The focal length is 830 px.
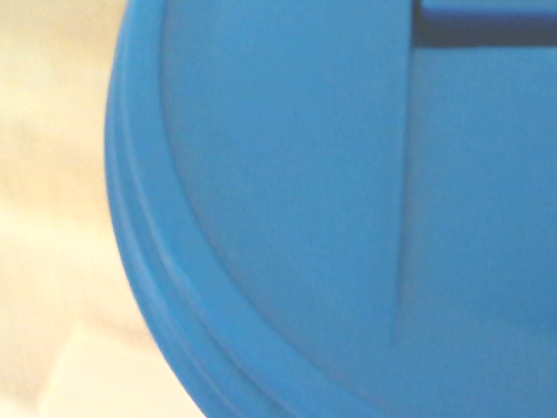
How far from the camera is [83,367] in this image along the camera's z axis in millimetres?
444

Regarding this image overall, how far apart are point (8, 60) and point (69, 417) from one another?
206mm

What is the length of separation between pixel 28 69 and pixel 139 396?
0.199 m

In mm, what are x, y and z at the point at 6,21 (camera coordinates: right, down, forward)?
(-158, -110, 504)

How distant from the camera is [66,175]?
47.4cm

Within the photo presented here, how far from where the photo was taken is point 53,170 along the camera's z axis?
1.560ft

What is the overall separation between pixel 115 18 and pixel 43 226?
130 millimetres

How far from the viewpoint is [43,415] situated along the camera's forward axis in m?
0.437

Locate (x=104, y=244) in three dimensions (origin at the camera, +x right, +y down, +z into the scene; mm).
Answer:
(-94, 19, 461)

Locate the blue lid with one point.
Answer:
(474, 215)

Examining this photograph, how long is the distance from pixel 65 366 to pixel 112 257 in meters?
0.060

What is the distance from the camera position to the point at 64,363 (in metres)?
0.446

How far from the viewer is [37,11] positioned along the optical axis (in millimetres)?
504

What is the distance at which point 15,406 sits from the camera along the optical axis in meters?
0.440

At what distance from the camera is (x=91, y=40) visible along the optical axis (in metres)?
0.497
